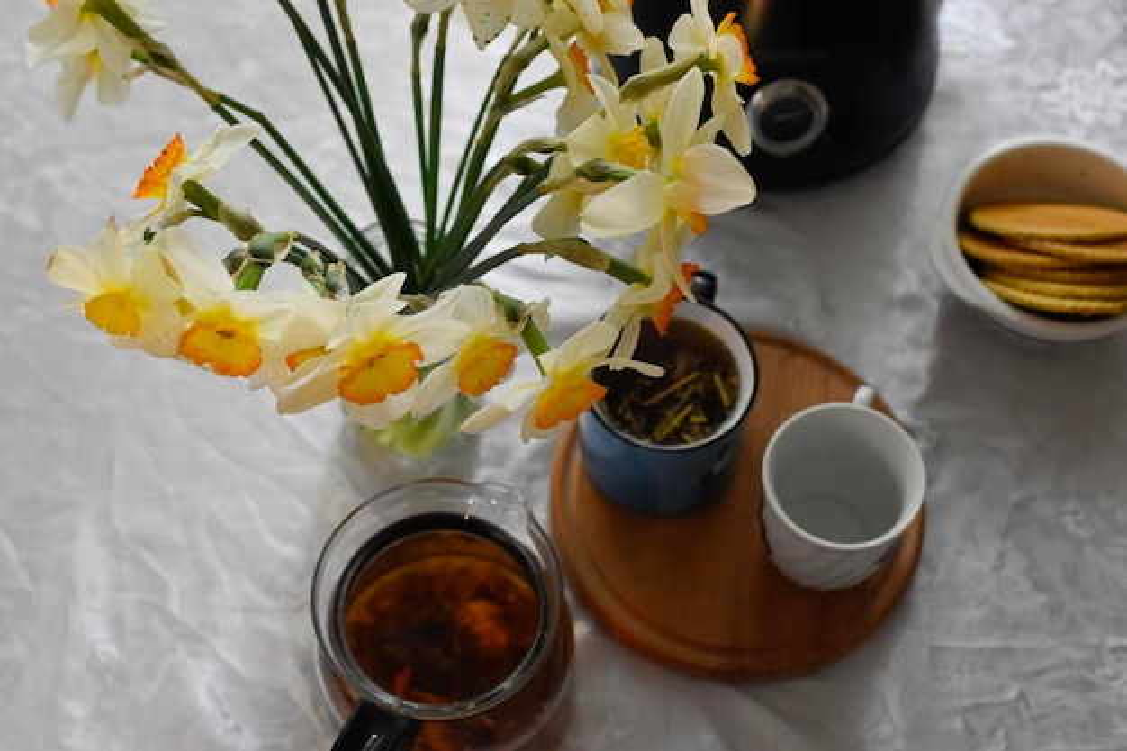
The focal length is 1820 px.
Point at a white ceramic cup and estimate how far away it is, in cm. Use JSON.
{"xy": [839, 492], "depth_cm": 91.7}
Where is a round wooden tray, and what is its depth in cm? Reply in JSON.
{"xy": [721, 553], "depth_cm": 91.5}
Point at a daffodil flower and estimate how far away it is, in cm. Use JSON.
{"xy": [558, 384], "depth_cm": 70.1}
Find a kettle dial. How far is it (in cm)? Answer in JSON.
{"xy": [787, 116], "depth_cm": 96.4}
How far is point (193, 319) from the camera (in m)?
0.668
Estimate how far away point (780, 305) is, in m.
0.997
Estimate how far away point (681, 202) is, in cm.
67.4
